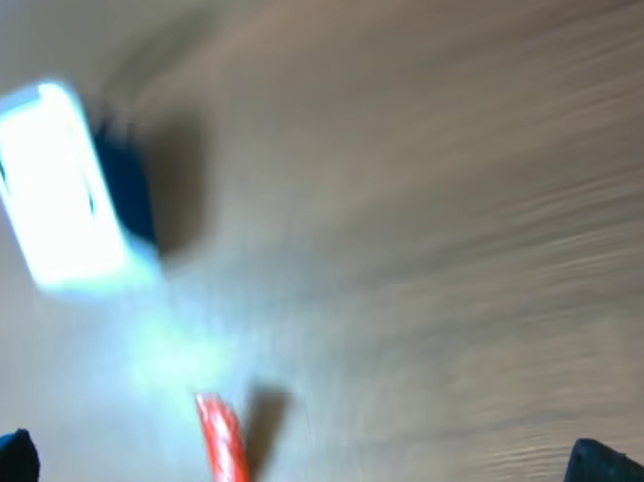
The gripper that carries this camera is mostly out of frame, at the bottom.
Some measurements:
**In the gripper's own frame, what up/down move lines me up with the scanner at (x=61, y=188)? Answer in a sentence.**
You'd move 37 millimetres down.

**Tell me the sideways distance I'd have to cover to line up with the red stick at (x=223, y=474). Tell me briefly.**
53 millimetres to the left, roughly.

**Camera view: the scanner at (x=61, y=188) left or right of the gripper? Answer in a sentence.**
It's left for the scanner at (x=61, y=188).

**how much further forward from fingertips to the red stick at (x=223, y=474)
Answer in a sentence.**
The red stick at (x=223, y=474) is 202 millimetres ahead.

